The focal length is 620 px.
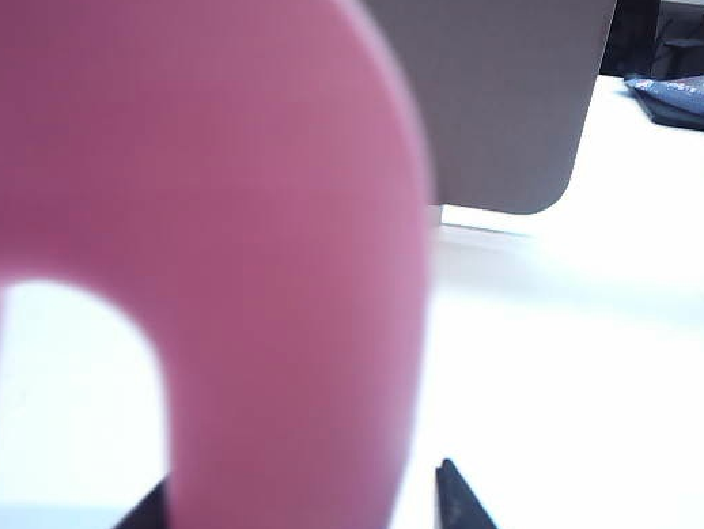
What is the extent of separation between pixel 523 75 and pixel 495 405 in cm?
25.7

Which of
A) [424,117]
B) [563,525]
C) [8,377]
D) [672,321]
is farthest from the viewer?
[424,117]

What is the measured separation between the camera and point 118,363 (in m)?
0.333

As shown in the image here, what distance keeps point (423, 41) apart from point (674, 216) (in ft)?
0.974

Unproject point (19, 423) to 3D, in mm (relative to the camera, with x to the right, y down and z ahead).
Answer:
(-151, 72, 293)

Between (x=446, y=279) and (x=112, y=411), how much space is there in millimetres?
228

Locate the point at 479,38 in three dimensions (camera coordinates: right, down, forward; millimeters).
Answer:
(92, -164, 441)

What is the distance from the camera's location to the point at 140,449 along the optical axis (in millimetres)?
285

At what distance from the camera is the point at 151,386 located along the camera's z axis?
32.1cm

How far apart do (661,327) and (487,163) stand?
17.9 centimetres

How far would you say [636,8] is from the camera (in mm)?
2210

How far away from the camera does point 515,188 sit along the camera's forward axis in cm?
50.2

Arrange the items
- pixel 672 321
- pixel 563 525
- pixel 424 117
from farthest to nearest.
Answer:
1. pixel 424 117
2. pixel 672 321
3. pixel 563 525

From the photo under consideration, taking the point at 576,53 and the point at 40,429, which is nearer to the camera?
the point at 40,429

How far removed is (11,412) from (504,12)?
15.21 inches

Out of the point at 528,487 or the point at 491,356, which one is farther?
the point at 491,356

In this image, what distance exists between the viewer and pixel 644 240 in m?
0.511

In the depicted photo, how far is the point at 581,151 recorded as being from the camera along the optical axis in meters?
0.704

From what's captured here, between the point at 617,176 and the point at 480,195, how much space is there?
0.747 ft

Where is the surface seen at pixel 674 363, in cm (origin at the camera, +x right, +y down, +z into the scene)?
(19.3, 5.9, 36.5)

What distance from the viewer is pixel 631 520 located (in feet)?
0.872

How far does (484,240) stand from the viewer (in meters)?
0.488
